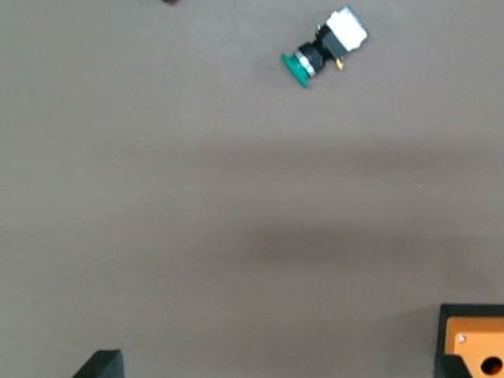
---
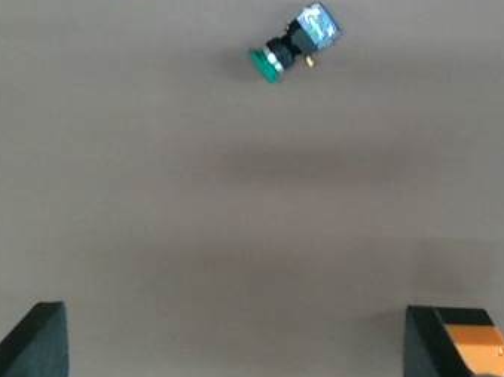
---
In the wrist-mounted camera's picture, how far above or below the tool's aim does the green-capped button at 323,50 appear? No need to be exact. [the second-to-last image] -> Up by 13 centimeters
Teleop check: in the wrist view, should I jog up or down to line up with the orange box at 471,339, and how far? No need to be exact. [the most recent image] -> Down by 20 centimeters
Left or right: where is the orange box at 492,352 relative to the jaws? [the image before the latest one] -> Right
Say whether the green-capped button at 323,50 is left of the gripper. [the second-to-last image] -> No
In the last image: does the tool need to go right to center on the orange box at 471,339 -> Yes
